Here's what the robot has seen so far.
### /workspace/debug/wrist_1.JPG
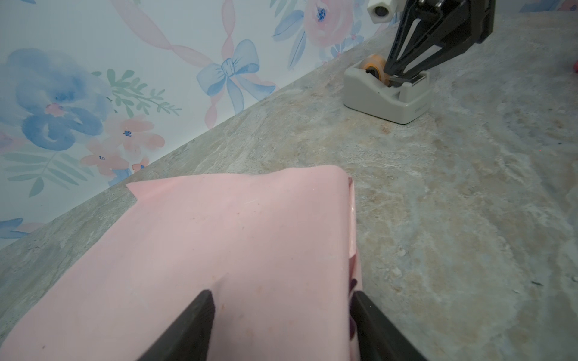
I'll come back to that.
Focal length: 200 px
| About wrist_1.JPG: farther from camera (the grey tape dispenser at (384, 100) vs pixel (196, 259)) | grey tape dispenser at (384, 100) |
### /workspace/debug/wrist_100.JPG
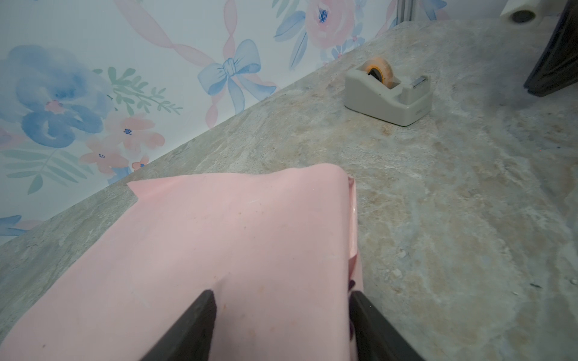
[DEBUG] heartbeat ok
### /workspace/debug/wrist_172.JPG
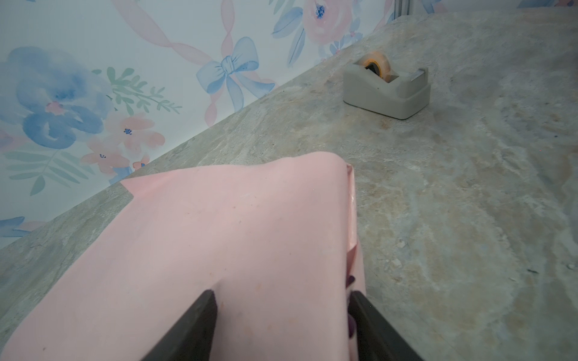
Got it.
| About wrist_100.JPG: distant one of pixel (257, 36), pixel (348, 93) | pixel (257, 36) |
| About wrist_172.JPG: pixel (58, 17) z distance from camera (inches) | 12 |
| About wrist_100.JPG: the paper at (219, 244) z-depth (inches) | 5 |
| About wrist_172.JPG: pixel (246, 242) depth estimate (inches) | 5 |
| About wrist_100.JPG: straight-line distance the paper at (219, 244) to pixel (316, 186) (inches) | 3 |
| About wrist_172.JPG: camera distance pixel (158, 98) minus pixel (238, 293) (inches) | 12 |
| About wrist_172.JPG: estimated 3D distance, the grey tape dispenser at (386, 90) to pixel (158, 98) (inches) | 16 |
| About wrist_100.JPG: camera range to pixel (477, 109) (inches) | 10 |
